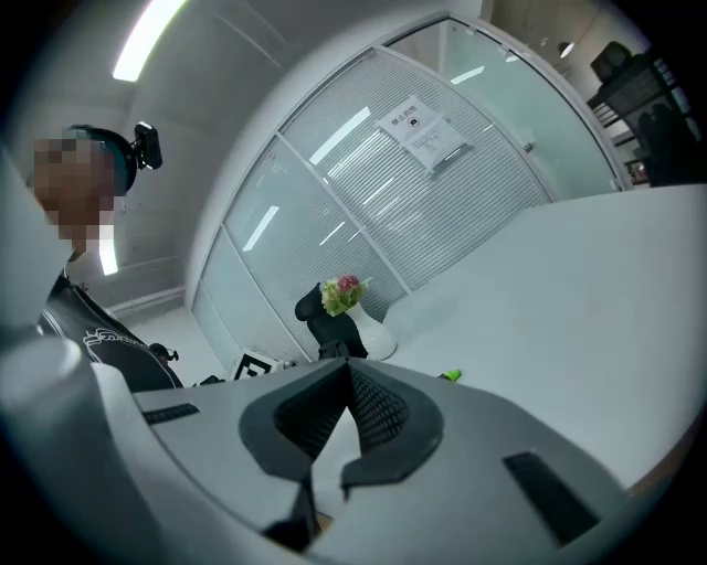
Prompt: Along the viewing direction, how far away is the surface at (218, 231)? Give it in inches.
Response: about 62.7 in

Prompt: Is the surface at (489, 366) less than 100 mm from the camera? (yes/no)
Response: no

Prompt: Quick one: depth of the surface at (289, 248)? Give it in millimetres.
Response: about 1314 mm

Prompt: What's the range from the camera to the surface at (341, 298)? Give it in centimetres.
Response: about 52.1 cm

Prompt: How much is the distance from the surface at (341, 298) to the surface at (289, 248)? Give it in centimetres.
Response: about 97.9 cm

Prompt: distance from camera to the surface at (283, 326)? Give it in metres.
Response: about 1.536 m

